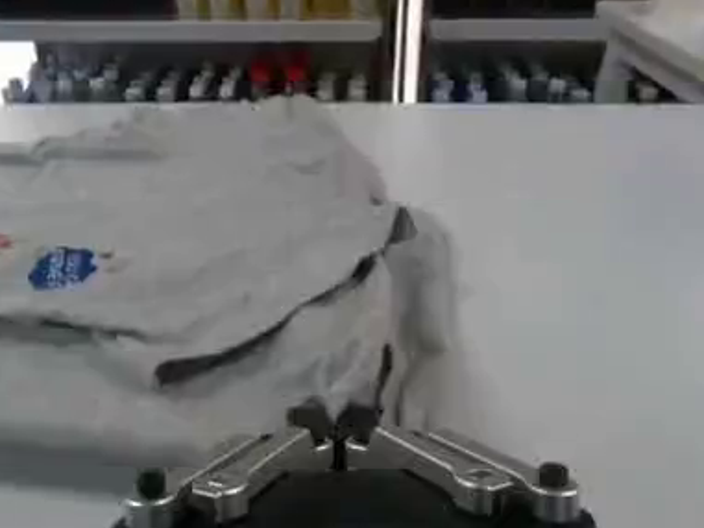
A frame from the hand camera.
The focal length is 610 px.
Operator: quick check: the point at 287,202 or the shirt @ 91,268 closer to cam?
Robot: The shirt @ 91,268.
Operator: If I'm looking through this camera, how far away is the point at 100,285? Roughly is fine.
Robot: 32 centimetres.
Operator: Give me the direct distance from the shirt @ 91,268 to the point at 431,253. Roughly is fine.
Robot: 19 centimetres.
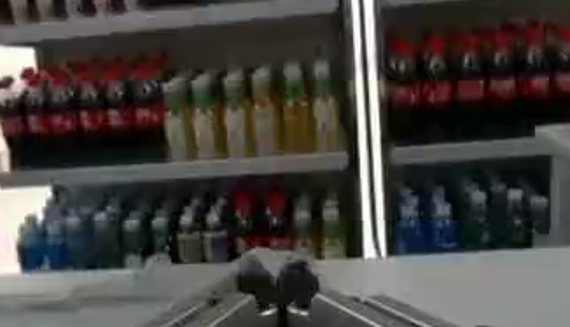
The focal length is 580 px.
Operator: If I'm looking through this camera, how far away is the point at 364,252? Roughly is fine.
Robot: 130 centimetres.
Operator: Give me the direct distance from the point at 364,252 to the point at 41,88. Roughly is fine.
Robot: 89 centimetres.
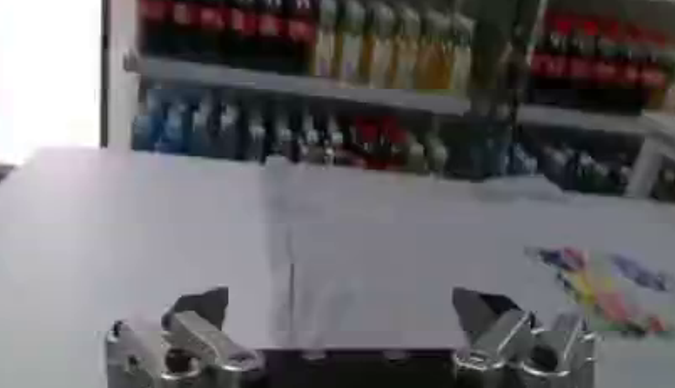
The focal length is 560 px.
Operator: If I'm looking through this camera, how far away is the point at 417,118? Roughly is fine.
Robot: 165 centimetres.
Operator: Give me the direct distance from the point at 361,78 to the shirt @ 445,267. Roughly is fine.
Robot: 98 centimetres.
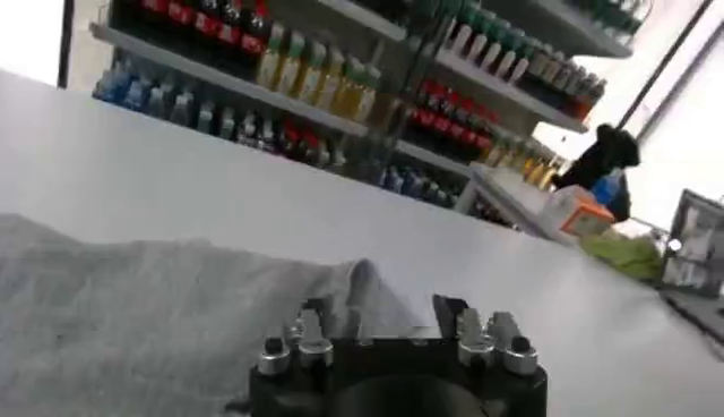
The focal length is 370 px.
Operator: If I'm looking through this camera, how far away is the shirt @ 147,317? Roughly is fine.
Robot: 24 centimetres.
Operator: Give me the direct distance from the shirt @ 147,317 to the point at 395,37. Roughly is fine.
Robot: 128 centimetres.
